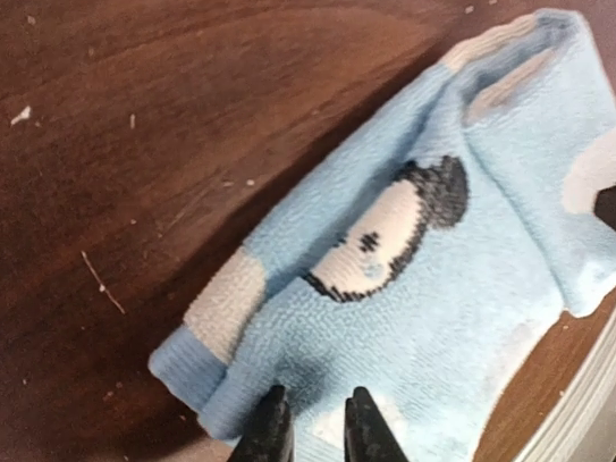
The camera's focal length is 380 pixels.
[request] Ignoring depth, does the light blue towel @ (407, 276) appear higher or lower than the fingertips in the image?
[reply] higher
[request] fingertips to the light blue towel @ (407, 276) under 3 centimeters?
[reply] nope
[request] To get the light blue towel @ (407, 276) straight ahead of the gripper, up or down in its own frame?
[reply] up
